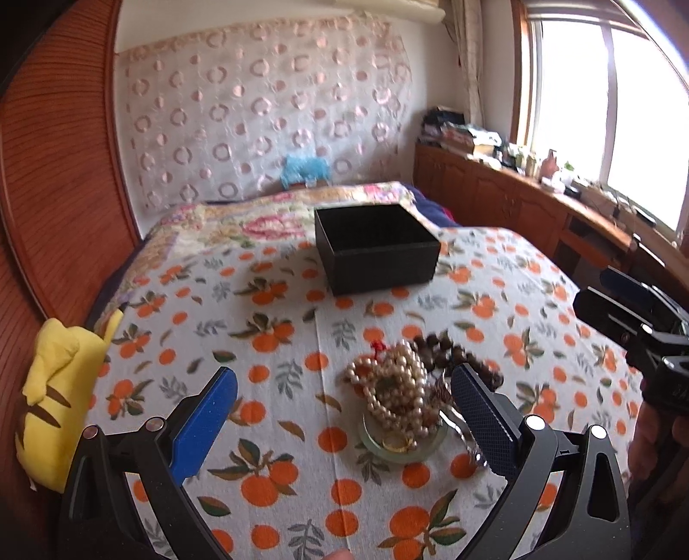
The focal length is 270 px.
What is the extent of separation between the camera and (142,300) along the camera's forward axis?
0.937 ft

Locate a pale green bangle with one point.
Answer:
(403, 449)

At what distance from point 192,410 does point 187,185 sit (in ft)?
7.270

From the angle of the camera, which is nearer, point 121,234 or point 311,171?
point 121,234

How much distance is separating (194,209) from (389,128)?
163.1cm

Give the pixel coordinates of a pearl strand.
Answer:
(393, 388)

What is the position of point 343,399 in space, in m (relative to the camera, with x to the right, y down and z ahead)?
(0.000, 0.085, 0.202)

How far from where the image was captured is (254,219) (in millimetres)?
1174

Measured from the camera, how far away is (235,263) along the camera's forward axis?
0.351m

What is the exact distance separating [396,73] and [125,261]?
89.55 inches

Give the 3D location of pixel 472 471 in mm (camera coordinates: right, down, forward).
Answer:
(96, 133, 147)

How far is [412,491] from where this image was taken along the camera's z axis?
0.463 feet

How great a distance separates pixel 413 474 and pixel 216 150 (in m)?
2.167

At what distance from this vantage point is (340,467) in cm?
15.8

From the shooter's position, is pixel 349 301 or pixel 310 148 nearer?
pixel 349 301

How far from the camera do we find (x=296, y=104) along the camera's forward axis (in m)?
1.612

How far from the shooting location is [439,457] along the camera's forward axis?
0.160m

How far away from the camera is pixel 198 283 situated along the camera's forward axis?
1.034ft

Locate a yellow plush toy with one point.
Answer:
(61, 388)

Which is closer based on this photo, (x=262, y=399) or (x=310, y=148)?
(x=262, y=399)
